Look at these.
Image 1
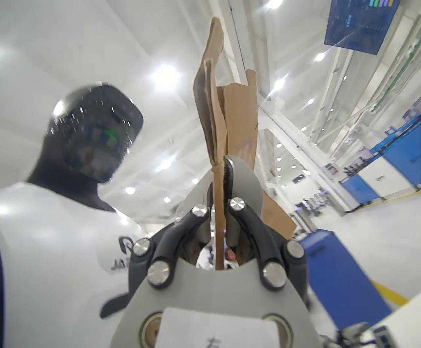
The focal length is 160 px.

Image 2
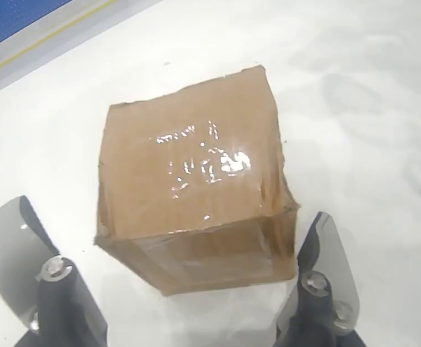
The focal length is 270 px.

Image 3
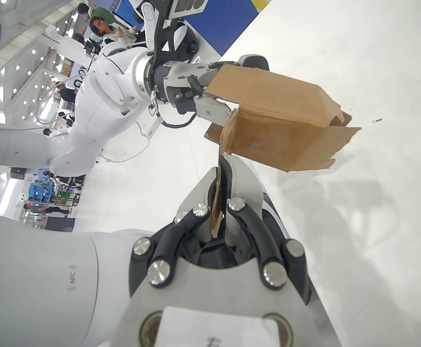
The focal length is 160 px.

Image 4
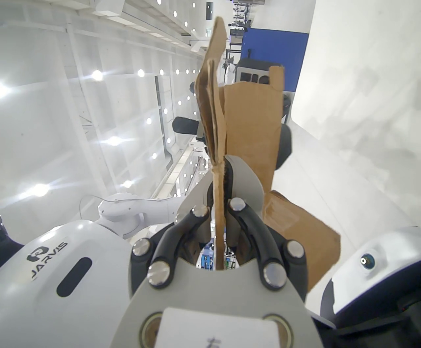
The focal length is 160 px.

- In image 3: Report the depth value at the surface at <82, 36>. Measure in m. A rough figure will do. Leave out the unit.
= 3.5
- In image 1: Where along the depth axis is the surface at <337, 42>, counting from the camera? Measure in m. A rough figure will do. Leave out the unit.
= 2.8
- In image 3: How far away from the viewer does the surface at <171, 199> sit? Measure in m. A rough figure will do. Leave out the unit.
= 1.8
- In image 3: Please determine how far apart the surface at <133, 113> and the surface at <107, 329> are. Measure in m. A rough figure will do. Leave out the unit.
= 0.4
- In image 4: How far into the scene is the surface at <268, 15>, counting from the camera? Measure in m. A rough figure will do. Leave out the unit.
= 4.3
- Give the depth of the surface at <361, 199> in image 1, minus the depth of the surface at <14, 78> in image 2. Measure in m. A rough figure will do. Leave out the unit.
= 2.6
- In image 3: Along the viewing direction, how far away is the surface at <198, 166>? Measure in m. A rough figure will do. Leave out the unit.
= 1.6
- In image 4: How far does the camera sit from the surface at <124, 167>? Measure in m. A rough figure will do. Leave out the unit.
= 4.6
